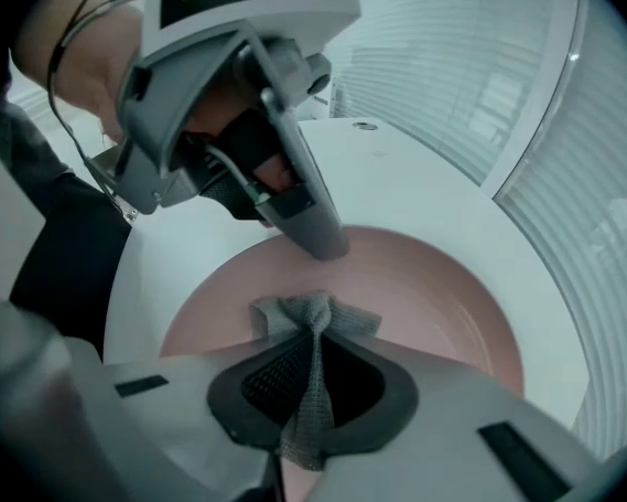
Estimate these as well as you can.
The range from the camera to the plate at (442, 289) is 0.111 meters.
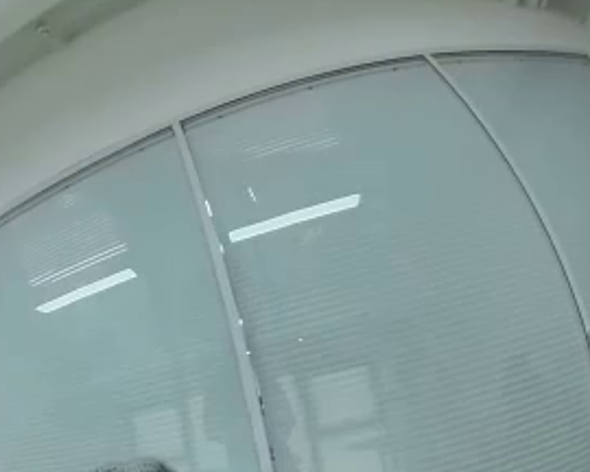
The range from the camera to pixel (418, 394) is 0.870 meters.
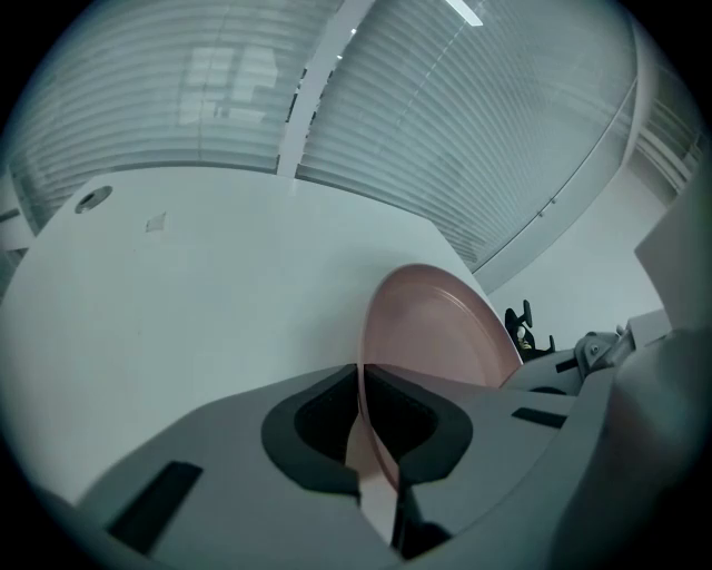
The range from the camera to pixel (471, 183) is 0.379 meters.
